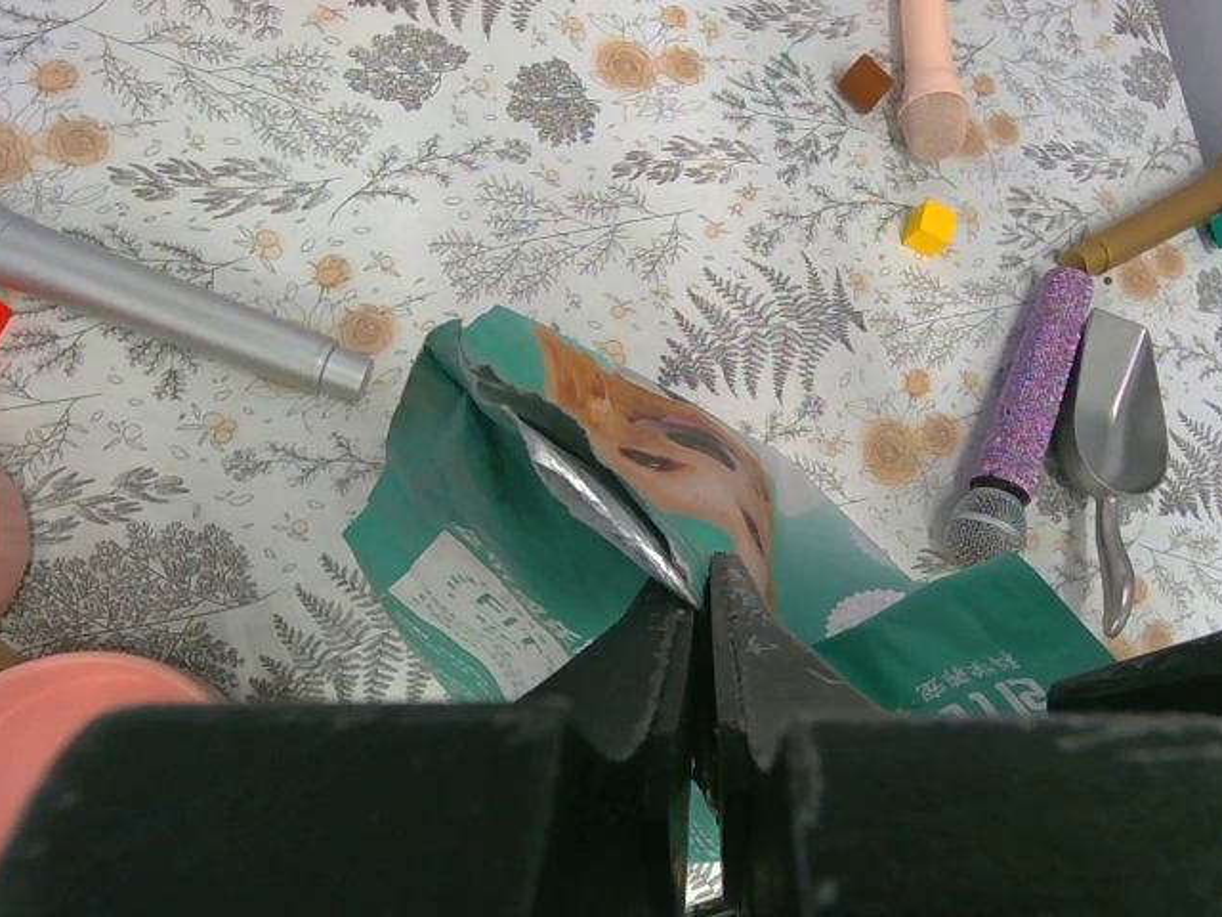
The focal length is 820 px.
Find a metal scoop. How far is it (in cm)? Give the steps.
Position in the image: (1114, 425)
Edge pixels: (1061, 462), (1155, 486)
Apparent size = √((1155 - 1061)² + (486 - 462)²) = 97 px
Real size ≈ 6.9 cm
Distance = focal length · real size / apparent size = 820 · 6.9 / 97 = 58.3 cm
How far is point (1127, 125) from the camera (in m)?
0.687
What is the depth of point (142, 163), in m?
0.446
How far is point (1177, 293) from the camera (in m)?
0.664
